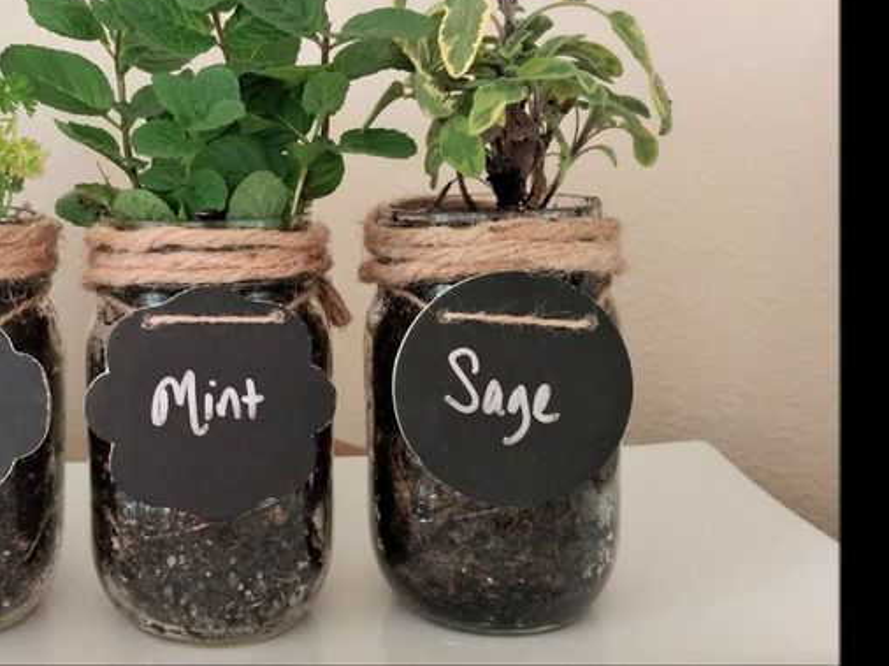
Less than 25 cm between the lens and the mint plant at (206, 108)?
no
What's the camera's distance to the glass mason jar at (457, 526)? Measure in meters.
approx. 0.594 m
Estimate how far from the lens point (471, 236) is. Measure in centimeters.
approx. 58.6 cm
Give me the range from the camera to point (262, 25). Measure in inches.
approx. 23.6 in
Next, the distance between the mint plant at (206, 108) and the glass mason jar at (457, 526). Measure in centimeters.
approx. 14.9 cm
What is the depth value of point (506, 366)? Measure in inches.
approx. 23.2 in
